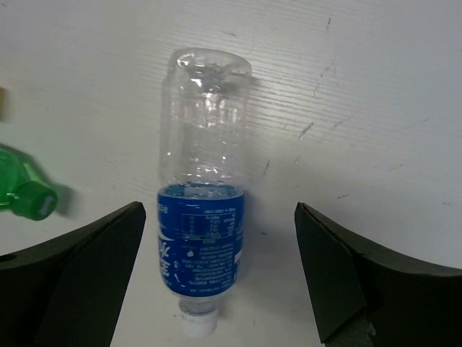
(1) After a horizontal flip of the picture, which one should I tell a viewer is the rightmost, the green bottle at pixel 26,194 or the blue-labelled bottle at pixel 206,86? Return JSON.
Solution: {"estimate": "the green bottle"}
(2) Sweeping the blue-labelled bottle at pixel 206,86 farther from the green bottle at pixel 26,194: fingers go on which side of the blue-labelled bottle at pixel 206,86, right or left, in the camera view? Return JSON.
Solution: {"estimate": "left"}
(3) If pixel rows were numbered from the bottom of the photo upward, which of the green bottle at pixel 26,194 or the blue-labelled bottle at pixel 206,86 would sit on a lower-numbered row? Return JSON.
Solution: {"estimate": "the green bottle"}
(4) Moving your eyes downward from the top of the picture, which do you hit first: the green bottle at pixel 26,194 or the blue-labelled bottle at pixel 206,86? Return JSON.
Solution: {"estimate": "the blue-labelled bottle"}
